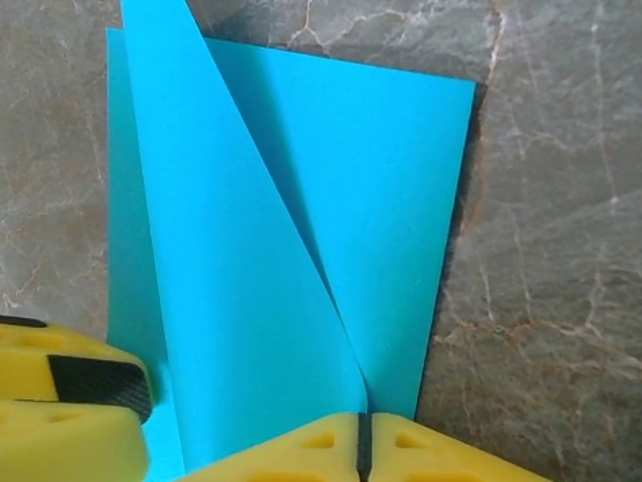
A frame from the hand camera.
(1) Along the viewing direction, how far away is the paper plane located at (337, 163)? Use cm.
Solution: 8.6
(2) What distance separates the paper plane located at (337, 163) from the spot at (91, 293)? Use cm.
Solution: 10.0
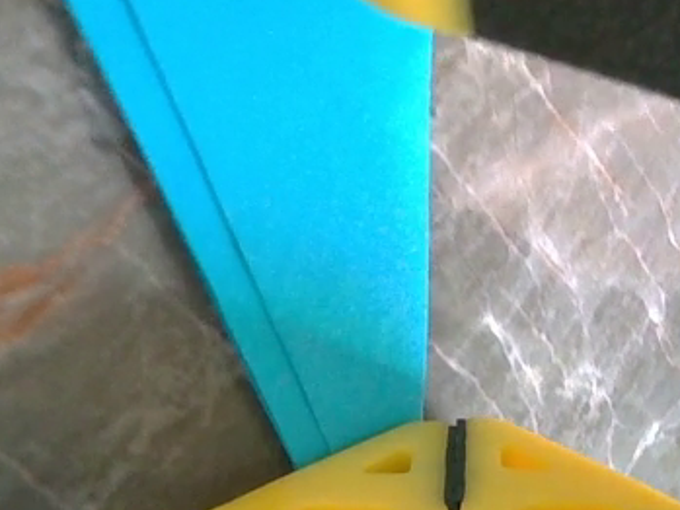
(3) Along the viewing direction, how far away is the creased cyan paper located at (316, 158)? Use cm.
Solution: 7.9
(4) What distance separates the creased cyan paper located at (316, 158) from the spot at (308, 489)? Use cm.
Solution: 3.2
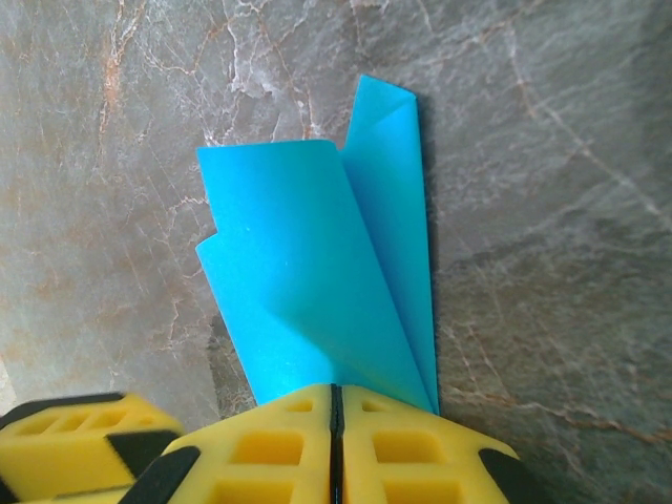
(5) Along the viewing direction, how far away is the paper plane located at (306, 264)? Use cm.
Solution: 7.0
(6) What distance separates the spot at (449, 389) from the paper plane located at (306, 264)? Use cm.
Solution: 3.4
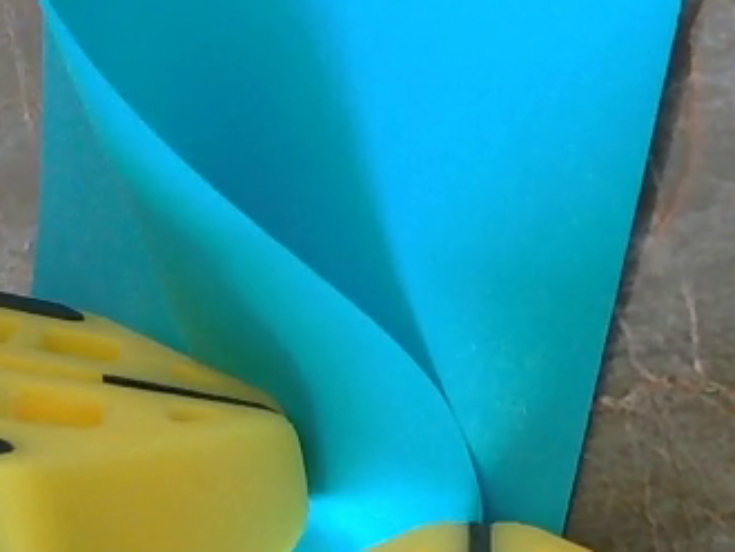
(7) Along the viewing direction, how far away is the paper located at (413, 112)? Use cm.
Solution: 8.6
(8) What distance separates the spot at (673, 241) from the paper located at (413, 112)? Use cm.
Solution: 2.9
